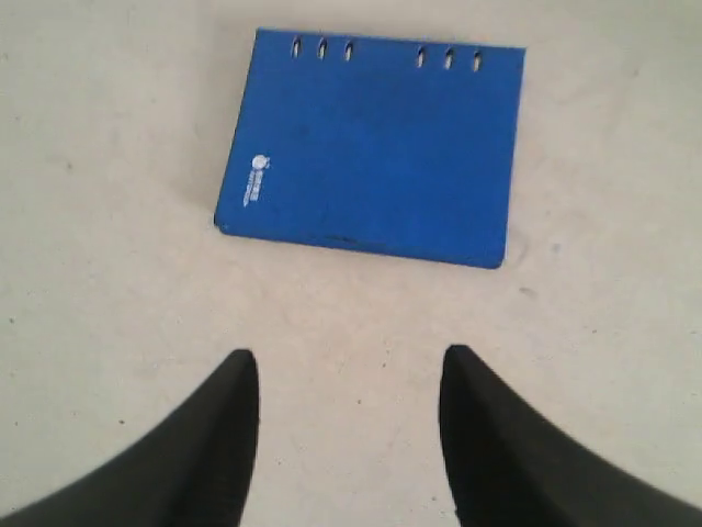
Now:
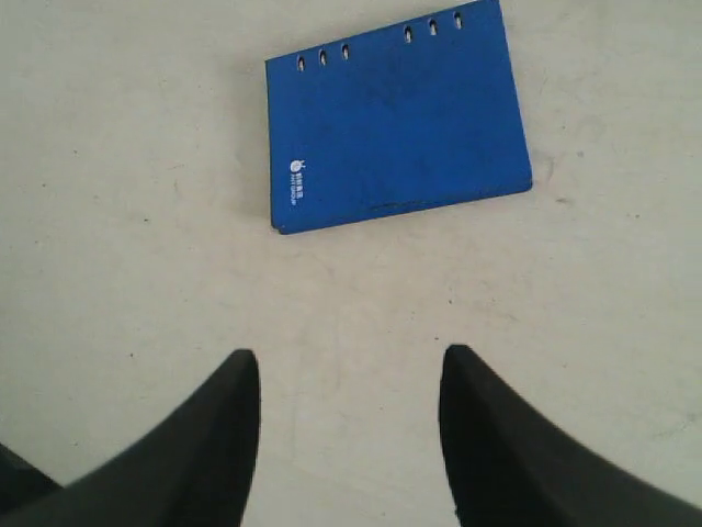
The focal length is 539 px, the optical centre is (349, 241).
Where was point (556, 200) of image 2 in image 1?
[520, 288]
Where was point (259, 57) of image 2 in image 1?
[253, 19]
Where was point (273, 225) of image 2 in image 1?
[215, 221]
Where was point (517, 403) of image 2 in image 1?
on the gripper
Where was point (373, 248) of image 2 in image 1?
[318, 280]
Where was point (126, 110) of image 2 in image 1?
[79, 29]
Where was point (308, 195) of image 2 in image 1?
[263, 200]
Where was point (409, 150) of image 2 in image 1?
[386, 188]
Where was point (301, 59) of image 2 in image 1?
[297, 42]
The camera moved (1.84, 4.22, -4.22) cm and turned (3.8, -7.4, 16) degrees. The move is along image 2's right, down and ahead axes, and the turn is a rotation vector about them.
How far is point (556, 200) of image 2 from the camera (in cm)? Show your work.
In image 1: (520, 288)
Lens distortion: small
Without the rotation = (520, 288) rotated by (-3.8, 7.4, -16) degrees = (613, 265)
Parallax in y = 265 − 200 = 65 px
Pixels from centre = 265 − 241 = 24 px
Depth = (focal length × move down − pixels from centre × move ahead) ÷ parallax = (539 × 4.22 − 24 × (-4.22)) ÷ 65 = (2274.58 − (-101.28)) ÷ 65 = 2375.86 ÷ 65 = 36.6 cm
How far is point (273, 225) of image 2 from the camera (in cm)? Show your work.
In image 1: (215, 221)
Lens distortion: small
Without the rotation = (215, 221) rotated by (-3.8, 7.4, -16) degrees = (291, 284)
Parallax in y = 284 − 225 = 59 px
Pixels from centre = 284 − 241 = 43 px
Depth = (focal length × move down − pixels from centre × move ahead) ÷ parallax = (539 × 4.22 − 43 × (-4.22)) ÷ 59 = (2274.58 − (-181.46)) ÷ 59 = 2456.04 ÷ 59 = 41.6 cm
